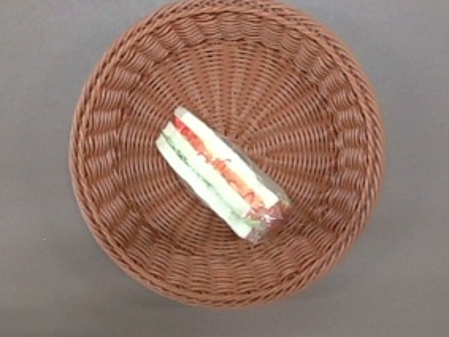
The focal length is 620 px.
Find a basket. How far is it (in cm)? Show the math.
Pixel: (121, 185)
Edge pixels: (115, 262), (336, 40)
Size in pixels = √((336 − 115)² + (262 − 40)²) = 313 px
True size ≈ 29.1 cm
Depth = focal length × true size / size in pixels = 620 × 29.1 / 313 = 57.6 cm
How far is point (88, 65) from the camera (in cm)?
61.3
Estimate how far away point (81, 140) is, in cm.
57.2
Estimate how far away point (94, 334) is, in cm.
66.2
